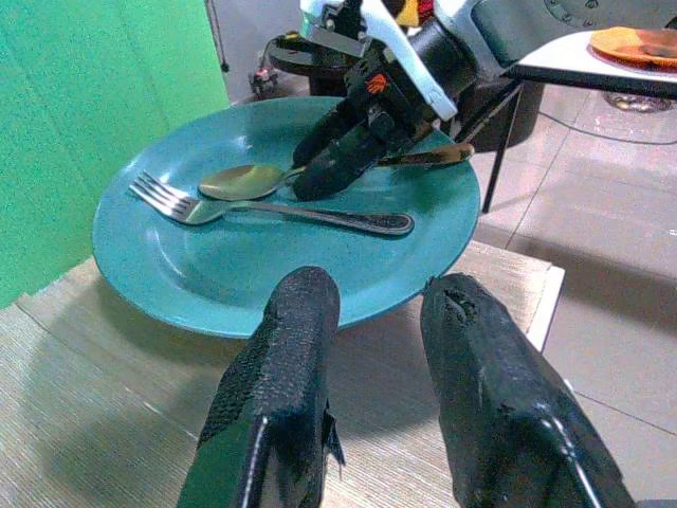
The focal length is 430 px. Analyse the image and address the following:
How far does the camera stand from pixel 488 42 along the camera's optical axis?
0.801 ft

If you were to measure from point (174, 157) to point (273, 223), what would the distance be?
0.324 feet

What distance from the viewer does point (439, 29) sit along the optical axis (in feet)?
0.823

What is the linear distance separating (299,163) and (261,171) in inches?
1.13

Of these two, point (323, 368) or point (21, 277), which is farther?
point (21, 277)

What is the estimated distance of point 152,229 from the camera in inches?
10.65

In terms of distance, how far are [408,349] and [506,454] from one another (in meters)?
0.199

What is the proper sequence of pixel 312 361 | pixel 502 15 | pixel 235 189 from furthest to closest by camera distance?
pixel 235 189 > pixel 502 15 > pixel 312 361

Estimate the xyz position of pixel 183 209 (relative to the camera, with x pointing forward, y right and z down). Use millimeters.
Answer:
(287, -105, -30)

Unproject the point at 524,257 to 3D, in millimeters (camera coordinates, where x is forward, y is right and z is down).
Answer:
(320, 134, 2)

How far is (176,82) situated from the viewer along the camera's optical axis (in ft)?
1.242

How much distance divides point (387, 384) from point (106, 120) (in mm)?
292

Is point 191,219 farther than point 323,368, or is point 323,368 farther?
point 191,219

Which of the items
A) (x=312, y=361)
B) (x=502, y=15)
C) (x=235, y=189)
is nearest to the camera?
(x=312, y=361)

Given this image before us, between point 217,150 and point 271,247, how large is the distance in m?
0.109

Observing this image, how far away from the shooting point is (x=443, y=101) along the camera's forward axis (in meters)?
0.242

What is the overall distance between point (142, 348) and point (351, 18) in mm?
233

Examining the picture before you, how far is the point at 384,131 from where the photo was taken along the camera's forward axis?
0.255 m

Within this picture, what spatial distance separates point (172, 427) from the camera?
0.776ft

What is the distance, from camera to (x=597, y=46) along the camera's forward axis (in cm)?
70.1

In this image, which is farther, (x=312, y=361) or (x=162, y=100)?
(x=162, y=100)

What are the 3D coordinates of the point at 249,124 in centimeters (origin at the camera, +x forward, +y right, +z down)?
(33.8, -7.3, -10.1)

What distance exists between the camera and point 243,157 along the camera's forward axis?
0.331 m
